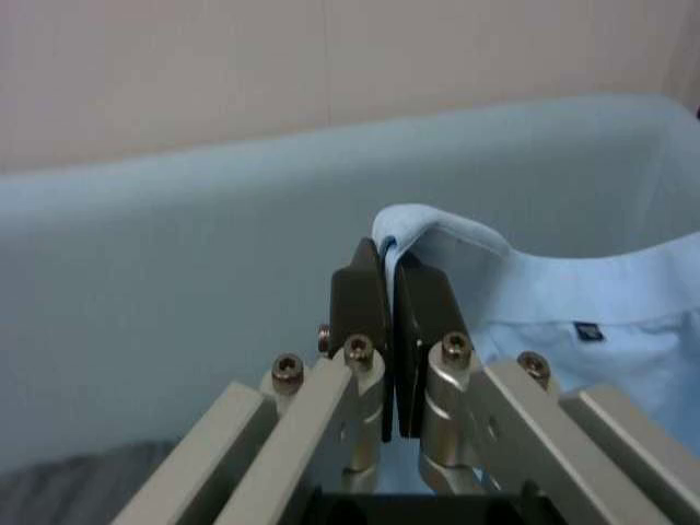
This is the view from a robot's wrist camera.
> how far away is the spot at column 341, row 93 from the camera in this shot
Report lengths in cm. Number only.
59.6
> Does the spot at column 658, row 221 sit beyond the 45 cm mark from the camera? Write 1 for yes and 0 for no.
1
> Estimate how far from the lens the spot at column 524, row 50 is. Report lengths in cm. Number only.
63.2
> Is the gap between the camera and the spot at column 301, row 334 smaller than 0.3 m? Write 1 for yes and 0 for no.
0
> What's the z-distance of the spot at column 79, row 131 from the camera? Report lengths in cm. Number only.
53.4
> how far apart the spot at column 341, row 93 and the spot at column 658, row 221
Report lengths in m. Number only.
0.581
